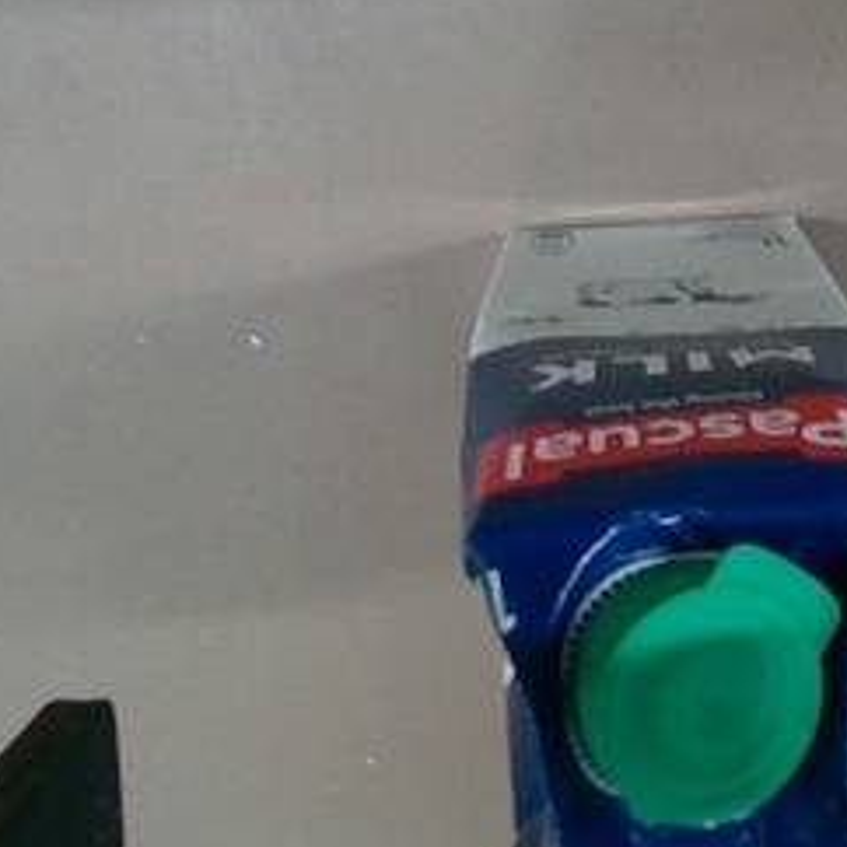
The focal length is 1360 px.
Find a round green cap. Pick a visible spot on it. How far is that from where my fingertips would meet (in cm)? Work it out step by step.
Where the fingertips would meet: pixel (517, 787), depth ≈ 16.4 cm
Round green cap: pixel (694, 691), depth ≈ 16.2 cm
Ahead = object depth - fingertip depth = 16.2 - 16.4 = -0.2 cm
Right of the fingertips ≈ 2.1 cm
Down from the fingertips ≈ -1.2 cm
Distance = √(ahead² + right² + down²) = √((-0.2)² + 2.1² + (-1.2)²) = 2.4 cm
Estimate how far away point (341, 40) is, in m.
0.339
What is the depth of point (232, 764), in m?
0.389
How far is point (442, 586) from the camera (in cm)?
37.6
